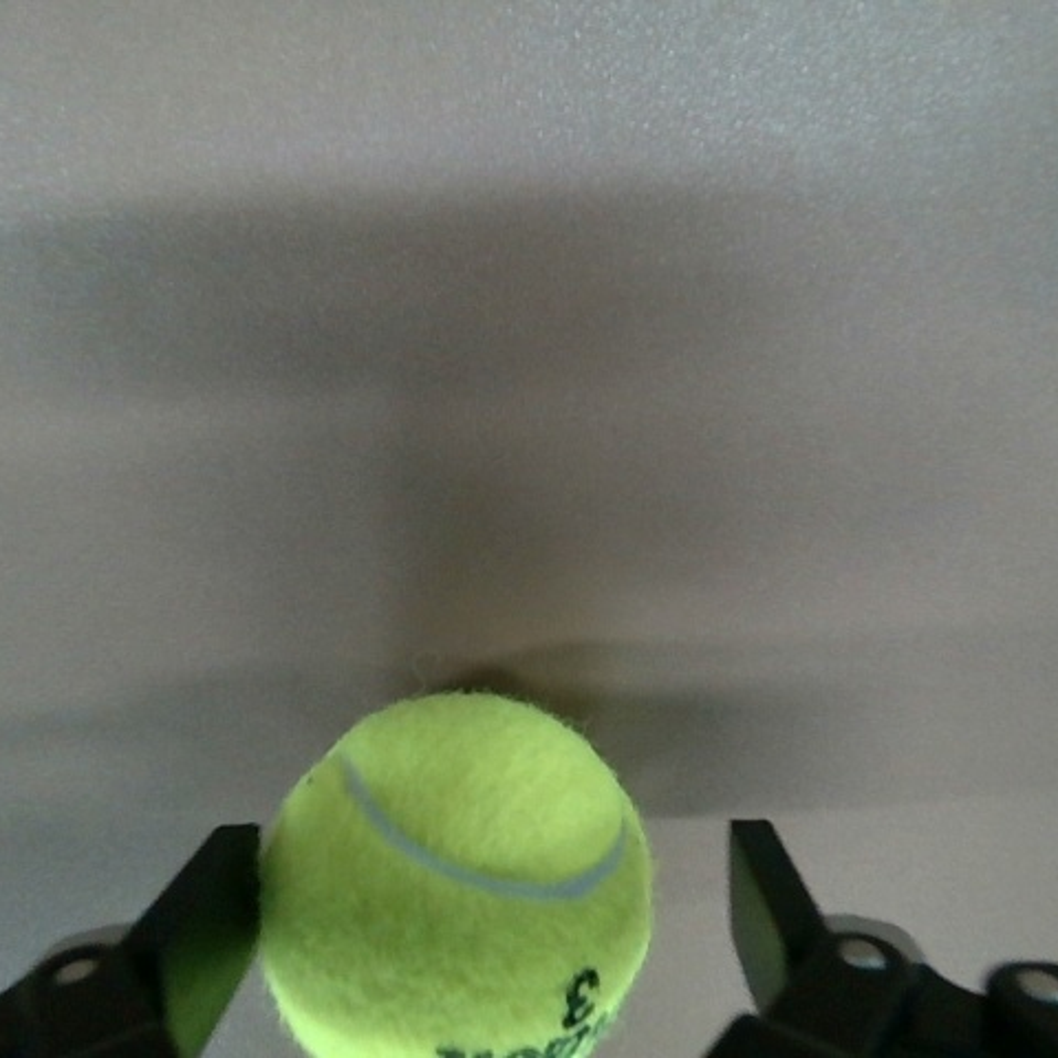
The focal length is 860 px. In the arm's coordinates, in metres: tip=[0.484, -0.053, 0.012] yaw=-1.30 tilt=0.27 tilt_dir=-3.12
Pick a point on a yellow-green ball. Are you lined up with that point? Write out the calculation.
Yellow-green ball: pixel (457, 893)
Going straight down, the gripper lands at: (495, 842)
Offset right in the image ≈ -0.001 m
Offset up in the image ≈ 0.018 m, after correcting for the viewing angle (in raw pixels, the point is below the landing spot)
Image right, in the arm's axes = (cos(yaw), sin(yaw)) = (cos(-1.30), sin(-1.30)) = (0.267, -0.964)
Image up, in the arm's axes = (-sin(yaw), cos(yaw)) = (0.964, 0.267)
Move = offset right * image right + offset up * image up = -0.001 * (0.267, -0.964) + 0.018 * (0.964, 0.267) = (0.017, 0.006) m
New position = tip + move = (0.484, -0.053) + (0.017, 0.006) = (0.501, -0.047) m
Length of the move = sqrt(0.017^2 + 0.006^2) = 0.018 m
Lined up (within 0.02 m)? 0.018 < 0.02, so yes
